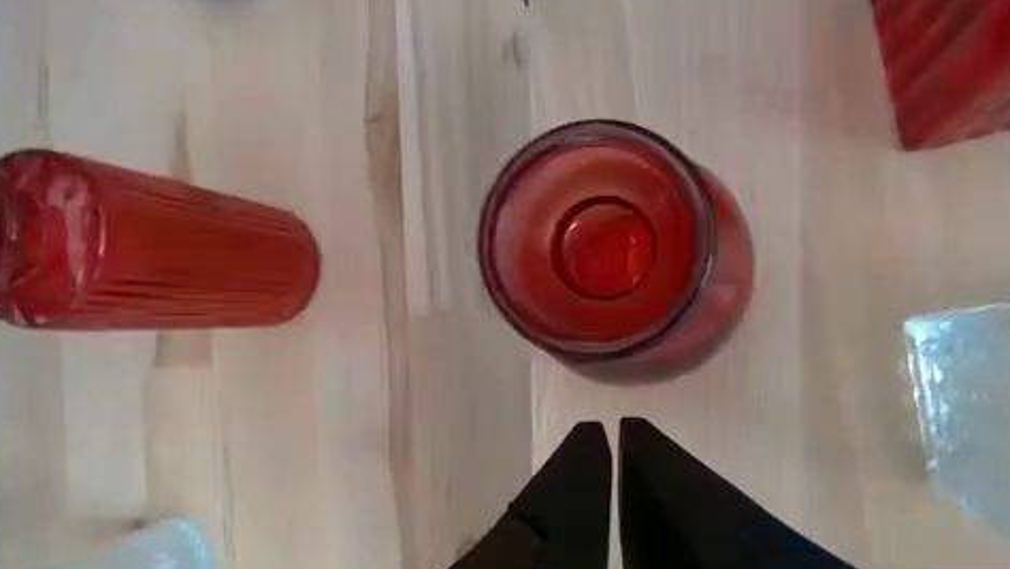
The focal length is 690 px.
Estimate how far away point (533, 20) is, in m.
0.229
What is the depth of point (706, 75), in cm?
21.7
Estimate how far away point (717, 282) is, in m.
0.123
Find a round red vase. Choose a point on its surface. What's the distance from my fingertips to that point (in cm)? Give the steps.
Where the fingertips would meet: at (610, 448), depth: about 10.9 cm
Round red vase: at (612, 233), depth: about 12.6 cm
Forward = object depth - fingertip depth = 12.6 - 10.9 = 1.7 cm
Right of the fingertips: about 0.2 cm
Down from the fingertips: about -3.6 cm
Total distance = sqrt(forward^2 + right^2 + down^2) = sqrt(1.7^2 + 0.2^2 + (-3.6)^2) = 4.0 cm
